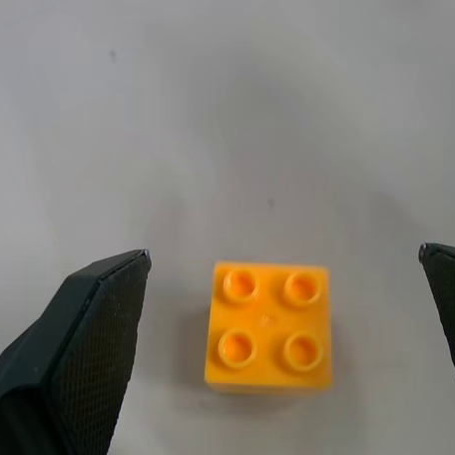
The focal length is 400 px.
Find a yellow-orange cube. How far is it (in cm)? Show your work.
Pixel: (270, 325)
Opposite edges: (209, 326), (330, 326)
Span in pixels = 330 - 209 = 121 px
True span ≈ 3.3 cm
Depth = focal length · true span / span in pixels = 400 · 3.3 / 121 = 10.9 cm
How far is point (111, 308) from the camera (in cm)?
7.5
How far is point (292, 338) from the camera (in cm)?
10.3
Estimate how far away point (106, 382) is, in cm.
7.1
